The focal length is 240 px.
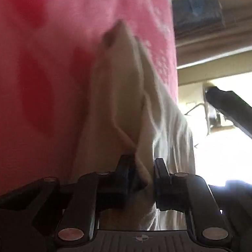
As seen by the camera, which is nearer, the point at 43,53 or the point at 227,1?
the point at 43,53

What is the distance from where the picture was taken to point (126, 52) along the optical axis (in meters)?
0.17

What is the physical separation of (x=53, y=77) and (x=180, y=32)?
5.673 ft

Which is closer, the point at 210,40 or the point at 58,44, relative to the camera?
the point at 58,44

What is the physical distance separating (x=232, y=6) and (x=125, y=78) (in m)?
1.96

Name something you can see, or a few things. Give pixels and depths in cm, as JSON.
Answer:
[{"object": "cream garment", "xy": [123, 87], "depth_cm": 16.3}]

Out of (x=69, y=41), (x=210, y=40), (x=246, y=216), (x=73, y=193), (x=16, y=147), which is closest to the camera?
(x=246, y=216)

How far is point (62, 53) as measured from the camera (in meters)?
0.18

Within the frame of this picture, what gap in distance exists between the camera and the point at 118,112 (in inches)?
6.22

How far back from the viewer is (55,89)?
0.564 feet

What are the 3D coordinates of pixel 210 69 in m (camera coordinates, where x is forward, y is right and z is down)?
(1.871, 0.685, -0.457)

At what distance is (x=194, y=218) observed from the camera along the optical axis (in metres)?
0.07

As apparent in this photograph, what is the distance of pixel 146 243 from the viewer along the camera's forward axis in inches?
2.48

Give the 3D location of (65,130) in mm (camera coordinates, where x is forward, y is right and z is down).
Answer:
(178, -44, 4)

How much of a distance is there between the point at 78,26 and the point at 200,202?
0.19 m

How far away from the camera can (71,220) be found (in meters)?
0.07

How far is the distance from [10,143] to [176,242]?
0.10 metres

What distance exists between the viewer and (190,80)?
1.94 metres
